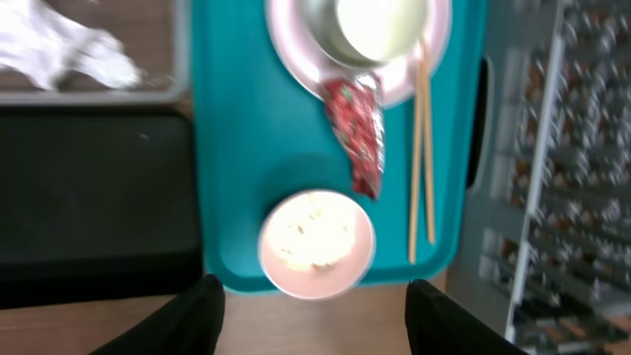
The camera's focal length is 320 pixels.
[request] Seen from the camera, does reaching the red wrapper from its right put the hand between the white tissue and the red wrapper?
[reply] no
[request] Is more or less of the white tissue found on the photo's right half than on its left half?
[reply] less
